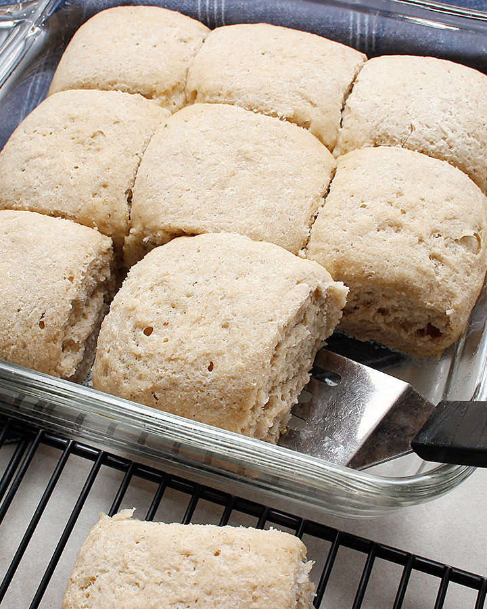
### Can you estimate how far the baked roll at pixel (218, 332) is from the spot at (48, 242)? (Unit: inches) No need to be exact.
roughly 3 in

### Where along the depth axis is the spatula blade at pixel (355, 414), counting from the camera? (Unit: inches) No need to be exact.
Around 12 in.

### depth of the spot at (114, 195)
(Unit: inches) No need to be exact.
13 in or so.

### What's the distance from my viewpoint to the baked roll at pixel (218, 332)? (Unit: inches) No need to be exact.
It's roughly 12 in from the lens.

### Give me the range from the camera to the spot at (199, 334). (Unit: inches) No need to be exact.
Roughly 12 in from the viewpoint.

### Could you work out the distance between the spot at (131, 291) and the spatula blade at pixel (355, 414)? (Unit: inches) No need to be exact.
Straight line: 3 in.

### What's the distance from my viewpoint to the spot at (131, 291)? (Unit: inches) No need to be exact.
Close to 12 in.

